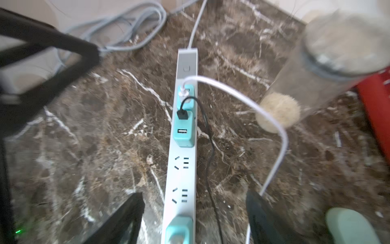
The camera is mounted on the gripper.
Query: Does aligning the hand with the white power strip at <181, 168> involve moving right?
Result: No.
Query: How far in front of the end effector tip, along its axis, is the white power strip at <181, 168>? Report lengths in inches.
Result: Approximately 3.6 in.
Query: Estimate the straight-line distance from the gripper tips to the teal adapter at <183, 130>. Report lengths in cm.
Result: Approximately 9.4 cm.
